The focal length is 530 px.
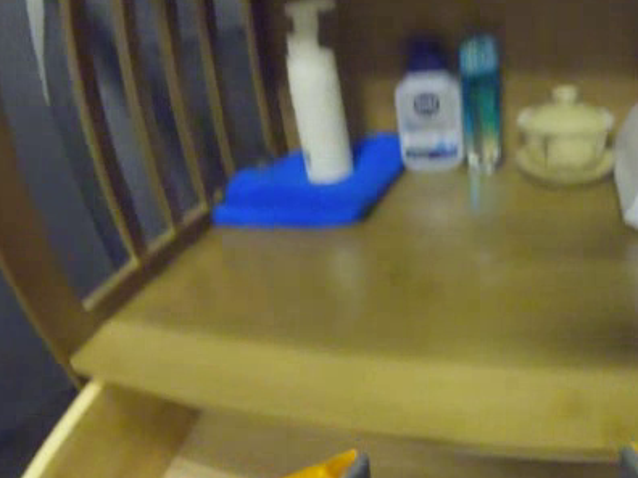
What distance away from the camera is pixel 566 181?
15.81 inches

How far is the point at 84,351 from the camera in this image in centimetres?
33.3

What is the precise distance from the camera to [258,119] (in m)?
0.569

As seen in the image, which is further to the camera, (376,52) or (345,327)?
(376,52)

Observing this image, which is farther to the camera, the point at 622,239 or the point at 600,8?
the point at 600,8

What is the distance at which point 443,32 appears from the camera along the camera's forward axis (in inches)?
17.89

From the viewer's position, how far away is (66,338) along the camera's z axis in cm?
32.7

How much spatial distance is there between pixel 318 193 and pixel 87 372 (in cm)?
23.9

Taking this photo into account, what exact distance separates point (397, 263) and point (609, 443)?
0.203 m

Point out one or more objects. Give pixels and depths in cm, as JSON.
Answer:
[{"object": "blue cloth", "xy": [303, 192], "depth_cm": 43.9}, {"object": "wooden drawer", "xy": [87, 473], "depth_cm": 29.2}, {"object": "white pump bottle", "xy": [318, 95], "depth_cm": 45.7}, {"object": "wooden countertop", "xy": [511, 313], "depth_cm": 27.8}, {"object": "lidded ceramic cup", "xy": [563, 137], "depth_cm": 37.9}]

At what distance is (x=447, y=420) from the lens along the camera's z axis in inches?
8.65

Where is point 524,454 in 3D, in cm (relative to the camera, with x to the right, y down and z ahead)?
(8.3, 10.7, 19.7)

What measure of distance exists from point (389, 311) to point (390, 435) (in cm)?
10.0

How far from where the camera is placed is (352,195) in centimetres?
43.1

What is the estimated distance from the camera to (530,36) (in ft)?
1.380

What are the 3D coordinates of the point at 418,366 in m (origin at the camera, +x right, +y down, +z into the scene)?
(0.048, 0.074, 0.258)

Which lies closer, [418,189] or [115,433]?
[115,433]

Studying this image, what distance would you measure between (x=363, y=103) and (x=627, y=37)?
0.883ft
